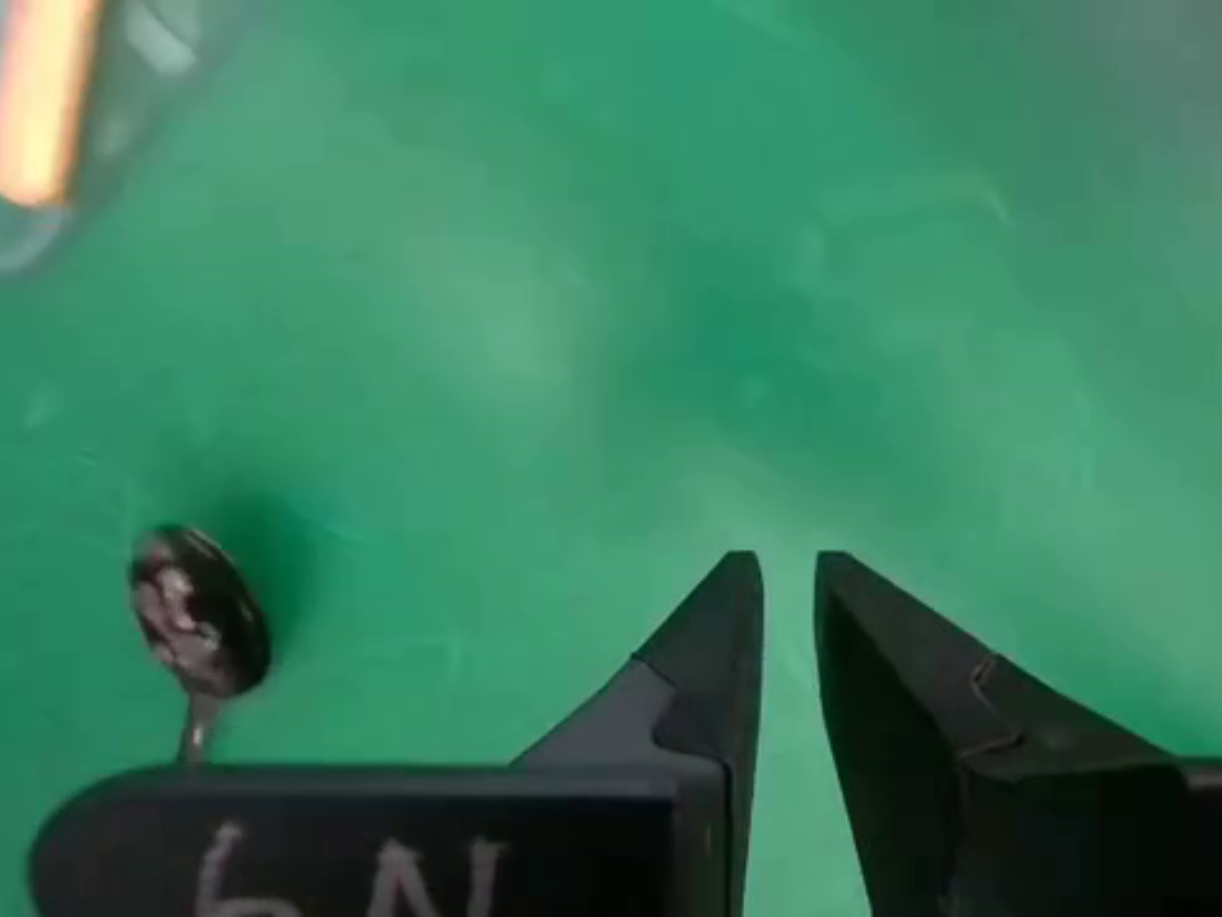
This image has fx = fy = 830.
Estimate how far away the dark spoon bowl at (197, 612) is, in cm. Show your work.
Physical size ≈ 3.2 cm
Edges: (154, 651), (263, 616)
Size in the image = √((263 - 154)² + (651 - 616)²) = 114 px
Distance = focal length · physical size / size in the image = 830 · 3.2 / 114 = 23.3 cm
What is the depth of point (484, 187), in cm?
22.2
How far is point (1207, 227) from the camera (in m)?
0.22
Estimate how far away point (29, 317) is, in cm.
23.1
